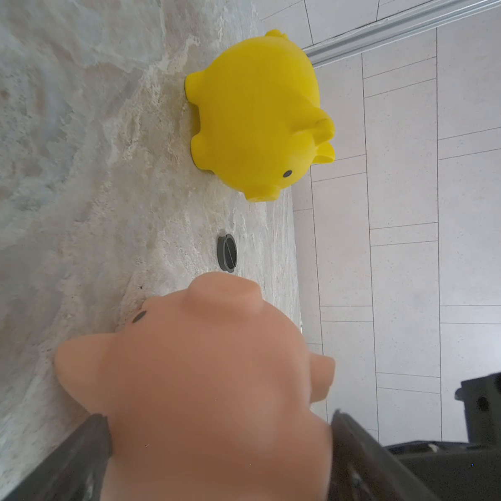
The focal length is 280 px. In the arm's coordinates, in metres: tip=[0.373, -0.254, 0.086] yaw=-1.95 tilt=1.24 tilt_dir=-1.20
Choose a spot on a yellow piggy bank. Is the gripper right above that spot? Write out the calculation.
Yellow piggy bank: at (258, 113)
Going straight down, the gripper lands at: (219, 421)
Error right in the picture ~ 0.080 m
Error up in the picture ~ 0.176 m
Picture right, in the arm's axes = (cos(yaw), sin(yaw)) = (cos(-1.95), sin(-1.95)) = (-0.370, -0.929)
Picture up, in the arm's axes = (-sin(yaw), cos(yaw)) = (0.929, -0.370)
Move = error right * picture right + error up * picture up = 0.080 * (-0.370, -0.929) + 0.176 * (0.929, -0.370) = (0.134, -0.139) m
Goal = tip + move = (0.373, -0.254) + (0.134, -0.139) = (0.507, -0.393) m
Length of the move = sqrt(0.134**2 + (-0.139)**2) = 0.193 m
Lined up (within 0.02 m)? 0.193 >= 0.02, so no
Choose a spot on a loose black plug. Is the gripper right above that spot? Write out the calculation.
Loose black plug: at (226, 253)
Going straight down, the gripper lands at: (219, 421)
Error right in the picture ~ 0.158 m
Error up in the picture ~ 0.101 m
Picture right, in the arm's axes = (cos(yaw), sin(yaw)) = (cos(-1.95), sin(-1.95)) = (-0.370, -0.929)
Picture up, in the arm's axes = (-sin(yaw), cos(yaw)) = (0.929, -0.370)
Move = error right * picture right + error up * picture up = 0.158 * (-0.370, -0.929) + 0.101 * (0.929, -0.370) = (0.035, -0.184) m
Goal = tip + move = (0.373, -0.254) + (0.035, -0.184) = (0.408, -0.438) m
Length of the move = sqrt(0.035**2 + (-0.184)**2) = 0.187 m
Lined up (within 0.02 m)? 0.187 >= 0.02, so no
